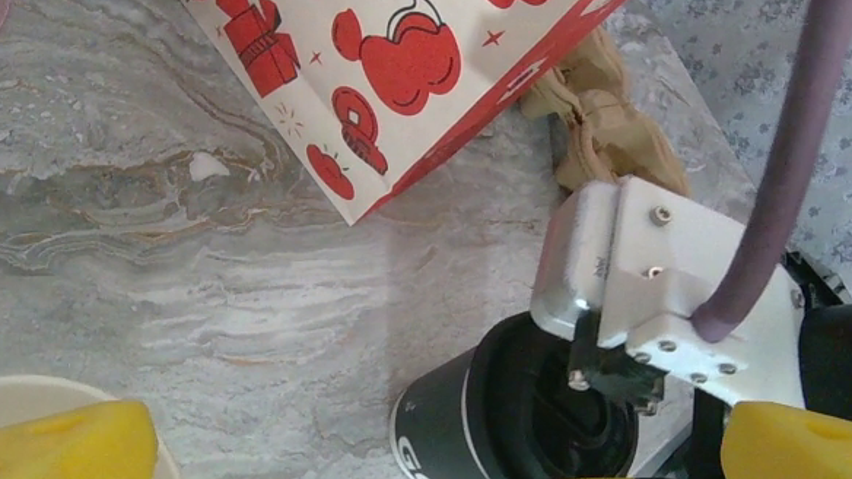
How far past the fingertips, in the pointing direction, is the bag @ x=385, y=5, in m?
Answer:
0.19 m forward.
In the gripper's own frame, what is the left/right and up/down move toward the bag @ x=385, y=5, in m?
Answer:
0.02 m left / 0.05 m up.
